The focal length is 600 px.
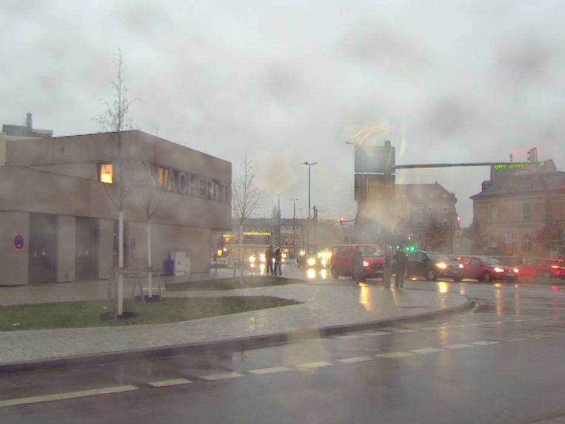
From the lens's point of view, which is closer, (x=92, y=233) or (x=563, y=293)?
(x=92, y=233)

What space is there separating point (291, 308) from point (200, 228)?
25.0 metres

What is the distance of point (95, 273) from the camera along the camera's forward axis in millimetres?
27699

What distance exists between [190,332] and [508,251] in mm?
57394

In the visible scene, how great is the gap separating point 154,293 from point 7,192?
26.1ft

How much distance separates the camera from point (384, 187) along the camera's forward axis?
27.1 m

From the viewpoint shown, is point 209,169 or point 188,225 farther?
point 209,169

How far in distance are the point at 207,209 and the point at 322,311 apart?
88.2 feet

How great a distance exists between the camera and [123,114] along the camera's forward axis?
13.4 meters

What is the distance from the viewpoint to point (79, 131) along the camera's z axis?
32168mm

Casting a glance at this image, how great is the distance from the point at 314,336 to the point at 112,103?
699 centimetres

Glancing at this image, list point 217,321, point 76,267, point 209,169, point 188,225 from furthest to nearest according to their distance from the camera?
point 209,169, point 188,225, point 76,267, point 217,321

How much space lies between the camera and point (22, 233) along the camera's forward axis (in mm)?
22695

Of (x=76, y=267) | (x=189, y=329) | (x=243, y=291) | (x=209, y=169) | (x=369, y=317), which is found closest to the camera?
(x=189, y=329)

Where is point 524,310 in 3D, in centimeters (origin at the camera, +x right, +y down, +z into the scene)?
(2323, 921, 6101)

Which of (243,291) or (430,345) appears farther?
(243,291)

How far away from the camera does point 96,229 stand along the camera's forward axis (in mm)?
27867

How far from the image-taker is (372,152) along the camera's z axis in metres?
27.3

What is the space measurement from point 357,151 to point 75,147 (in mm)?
15668

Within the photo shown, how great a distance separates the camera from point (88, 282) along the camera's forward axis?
23097mm

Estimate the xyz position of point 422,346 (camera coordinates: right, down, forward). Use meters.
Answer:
(2.04, 1.90, 9.08)

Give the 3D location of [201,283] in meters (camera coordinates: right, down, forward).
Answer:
(-3.49, 2.93, 25.24)

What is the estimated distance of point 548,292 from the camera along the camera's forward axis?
198 feet
